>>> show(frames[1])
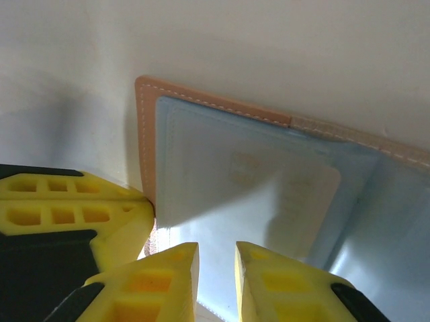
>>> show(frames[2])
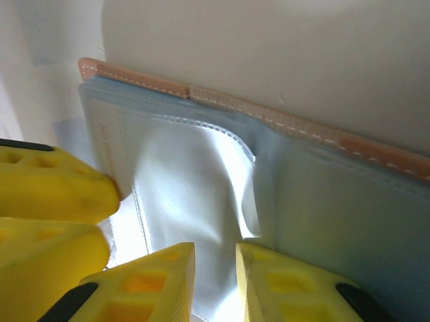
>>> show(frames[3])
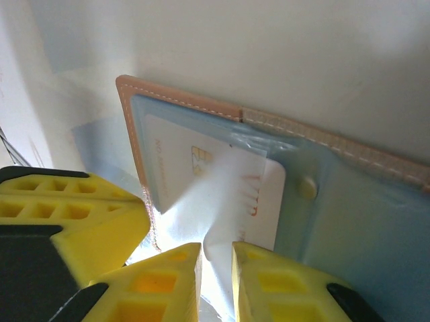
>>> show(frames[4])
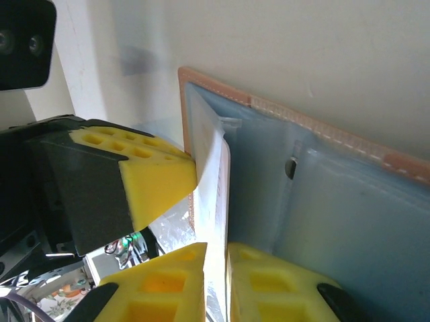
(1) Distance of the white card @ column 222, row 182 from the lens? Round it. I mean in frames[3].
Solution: 3 inches
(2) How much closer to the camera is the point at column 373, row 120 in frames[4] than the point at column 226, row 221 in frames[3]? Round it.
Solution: 1 inch
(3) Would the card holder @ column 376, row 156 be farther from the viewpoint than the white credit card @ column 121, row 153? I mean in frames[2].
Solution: Nope
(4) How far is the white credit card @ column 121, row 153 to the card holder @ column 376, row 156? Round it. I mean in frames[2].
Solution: 3 inches
